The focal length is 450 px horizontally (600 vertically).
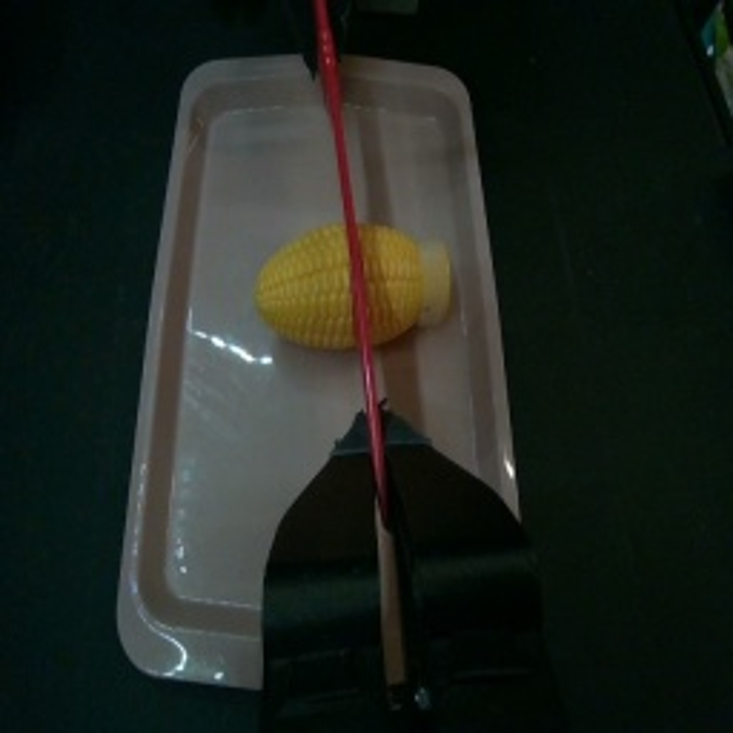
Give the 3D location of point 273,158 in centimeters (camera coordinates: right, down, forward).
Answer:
(-4.9, -8.3, 23.4)

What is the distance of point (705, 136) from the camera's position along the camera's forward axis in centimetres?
25.8

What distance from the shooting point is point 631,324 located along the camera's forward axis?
223 millimetres

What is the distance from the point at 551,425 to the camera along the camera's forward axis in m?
0.206

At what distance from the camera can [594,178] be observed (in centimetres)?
24.7

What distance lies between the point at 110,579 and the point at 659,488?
0.237 meters

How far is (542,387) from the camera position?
0.692ft

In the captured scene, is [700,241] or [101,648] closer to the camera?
[101,648]

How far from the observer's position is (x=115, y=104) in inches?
9.53

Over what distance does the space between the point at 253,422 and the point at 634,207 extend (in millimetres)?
218

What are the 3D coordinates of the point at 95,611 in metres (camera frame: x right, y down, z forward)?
(-0.107, 0.071, 0.174)

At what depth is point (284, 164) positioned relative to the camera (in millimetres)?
233

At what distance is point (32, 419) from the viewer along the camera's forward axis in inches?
7.60

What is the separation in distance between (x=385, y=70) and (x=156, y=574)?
0.703 ft

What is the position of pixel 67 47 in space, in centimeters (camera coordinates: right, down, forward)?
(-17.0, -13.7, 25.1)

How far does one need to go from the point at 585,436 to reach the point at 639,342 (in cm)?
5.1

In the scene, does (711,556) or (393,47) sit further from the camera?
(393,47)

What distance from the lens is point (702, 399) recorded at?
0.214 m

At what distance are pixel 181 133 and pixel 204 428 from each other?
4.49 inches

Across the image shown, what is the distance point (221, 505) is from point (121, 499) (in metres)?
0.043
